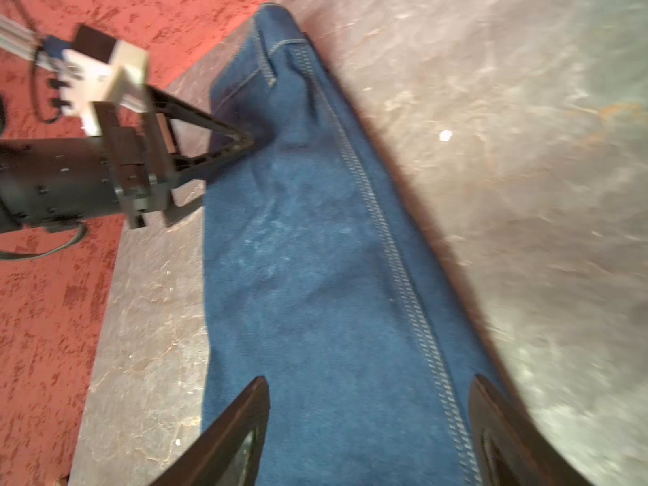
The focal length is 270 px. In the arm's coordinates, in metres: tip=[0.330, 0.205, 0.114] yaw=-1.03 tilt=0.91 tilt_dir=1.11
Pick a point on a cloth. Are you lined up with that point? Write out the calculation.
Cloth: at (335, 311)
Where the gripper would land if lowered vertically: (446, 358)
Offset right in the image ≈ -0.085 m
Offset up in the image ≈ 0.027 m
Image right, in the arm's axes = (cos(yaw), sin(yaw)) = (cos(-1.03), sin(-1.03)) = (0.515, -0.857)
Image up, in the arm's axes = (-sin(yaw), cos(yaw)) = (0.857, 0.515)
Move = offset right × image right + offset up × image up = -0.085 × (0.515, -0.857) + 0.027 × (0.857, 0.515) = (-0.021, 0.087) m
Goal = tip + move = (0.330, 0.205) + (-0.021, 0.087) = (0.309, 0.292) m
Distance to move = √((-0.021)² + 0.087²) = 0.089 m
Lined up (within 0.02 m)? 0.089 ≥ 0.02, so no
